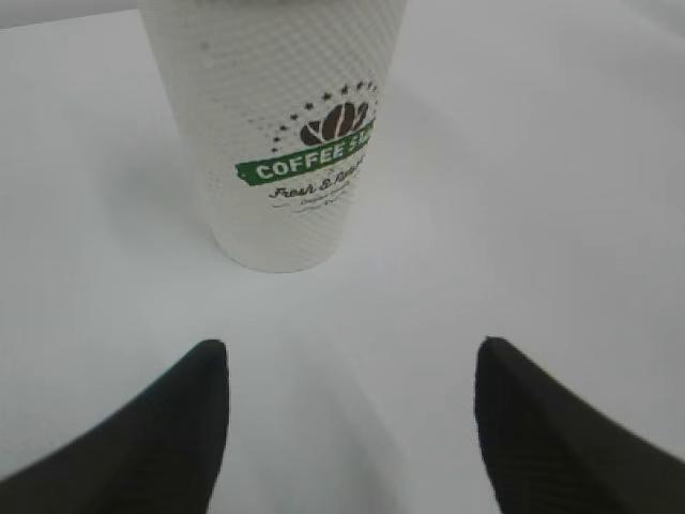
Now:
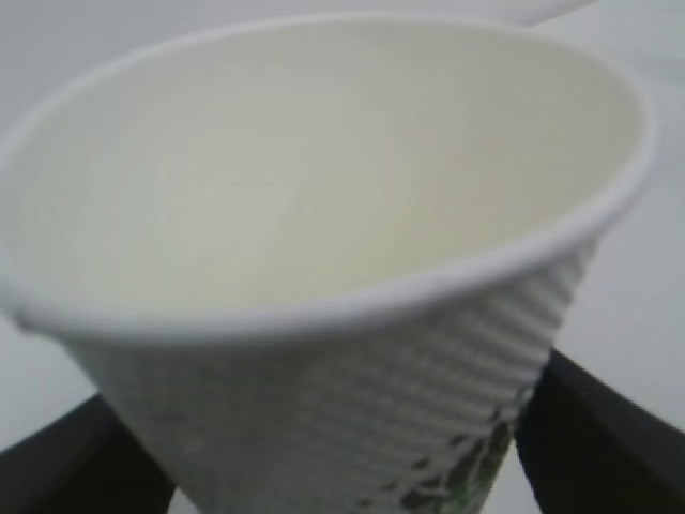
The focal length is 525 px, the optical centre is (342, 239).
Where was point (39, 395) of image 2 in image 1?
[132, 113]
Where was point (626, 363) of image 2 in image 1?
[514, 171]
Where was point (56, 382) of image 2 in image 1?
[143, 109]
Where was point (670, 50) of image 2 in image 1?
out of view
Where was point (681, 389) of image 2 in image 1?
[541, 189]
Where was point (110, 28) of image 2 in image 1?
out of view
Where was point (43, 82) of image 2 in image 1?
out of view
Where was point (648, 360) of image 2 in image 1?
[529, 172]
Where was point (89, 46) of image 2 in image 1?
out of view
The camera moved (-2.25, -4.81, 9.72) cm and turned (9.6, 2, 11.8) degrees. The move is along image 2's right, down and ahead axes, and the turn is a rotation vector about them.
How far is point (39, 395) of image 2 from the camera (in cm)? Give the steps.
Same point in image 1: (132, 113)
Lens distortion: small
Without the rotation = (132, 113) rotated by (-9.6, -2, -11.8) degrees = (102, 248)
Disparity in y = 248 - 395 = -147 px
Pixels from centre = 248 - 239 = 9 px
Depth = (focal length * move down - pixels from centre * move ahead) / disparity = (525 * (-4.81) - 9 * 9.72) / (-147) = (-2525.25 - 87.48) / (-147) = -2612.73 / (-147) = 17.8 cm
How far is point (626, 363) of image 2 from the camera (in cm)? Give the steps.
Same point in image 1: (514, 171)
Lens distortion: small
Without the rotation = (514, 171) rotated by (-9.6, -2, -11.8) degrees = (484, 228)
Disparity in x = 484 - 626 = -142 px
Pixels from centre = 484 - 342 = 142 px
Depth = (focal length * move right - pixels from centre * move ahead) / disparity = (525 * (-2.25) - 142 * 9.72) / (-142) = (-1181.25 - 1380.24) / (-142) = -2561.49 / (-142) = 18.0 cm
